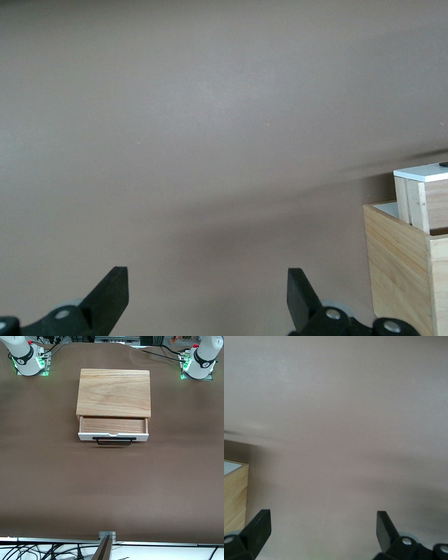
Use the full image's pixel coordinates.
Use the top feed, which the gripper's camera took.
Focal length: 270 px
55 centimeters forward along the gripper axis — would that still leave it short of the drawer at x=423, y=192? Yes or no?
no
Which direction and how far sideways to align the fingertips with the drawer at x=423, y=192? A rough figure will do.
right 31 centimeters
